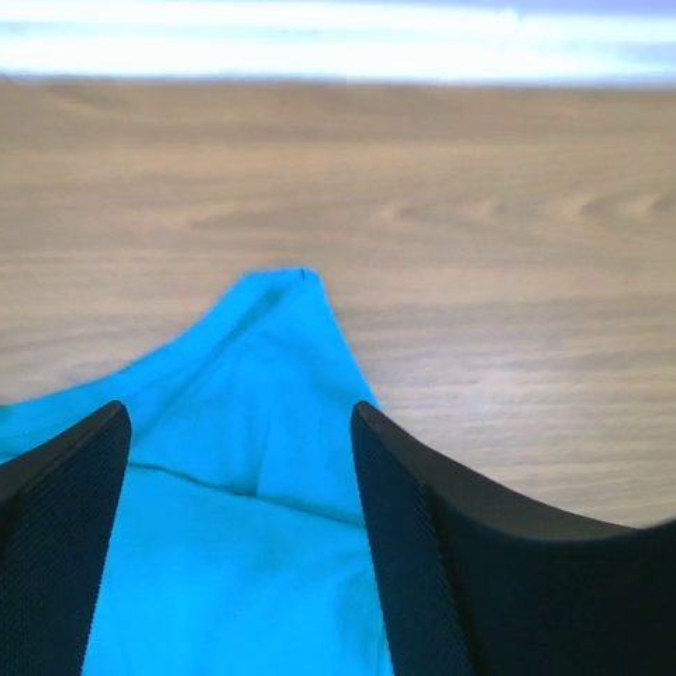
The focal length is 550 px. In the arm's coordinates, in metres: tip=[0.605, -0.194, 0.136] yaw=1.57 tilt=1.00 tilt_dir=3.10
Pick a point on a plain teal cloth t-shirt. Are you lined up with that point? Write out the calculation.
Plain teal cloth t-shirt: at (238, 573)
Spot straight below the gripper: (230, 413)
Offset right in the image ≈ 0.004 m
Offset up in the image ≈ -0.072 m
Image right, in the arm's axes = (cos(yaw), sin(yaw)) = (cos(1.57), sin(1.57)) = (0.001, 1.000)
Image up, in the arm's axes = (-sin(yaw), cos(yaw)) = (-1.000, 0.001)
Move = offset right × image right + offset up × image up = 0.004 × (0.001, 1.000) + (-0.072) × (-1.000, 0.001) = (0.072, 0.004) m
New position = tip + move = (0.605, -0.194) + (0.072, 0.004) = (0.677, -0.190) m
Distance to move = √(0.072² + 0.004²) = 0.072 m
Lined up (within 0.02 m)? 0.072 ≥ 0.02, so no
